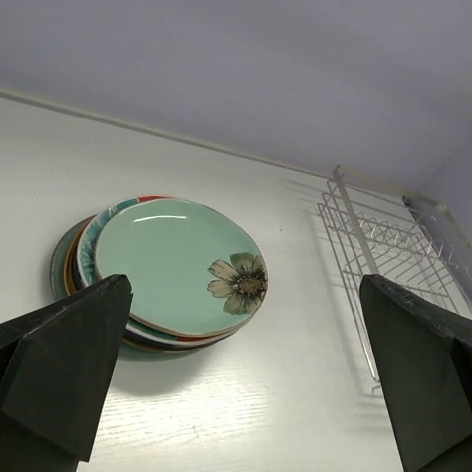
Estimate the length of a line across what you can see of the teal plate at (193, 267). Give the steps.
Actual size ≈ 19.5 cm
Edge pixels: (97, 239), (263, 295)
Size in pixels = sqrt((263 - 97)^2 + (295 - 239)^2) = 175 px
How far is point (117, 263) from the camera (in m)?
0.428
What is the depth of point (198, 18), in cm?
61.7
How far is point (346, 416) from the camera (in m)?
0.484
